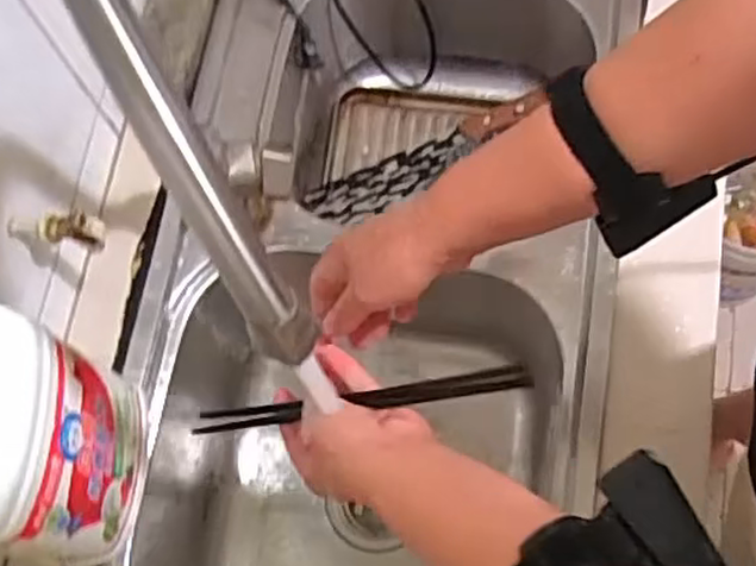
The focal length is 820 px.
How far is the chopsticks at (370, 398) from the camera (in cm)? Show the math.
Edge pixels: (196, 426), (529, 375)
Actual size ≈ 22.3 cm
Size in the image = sqrt((529 - 196)^2 + (426 - 375)^2) = 337 px
Depth = focal length * actual size / size in the image = 820 * 22.3 / 337 = 54.3 cm
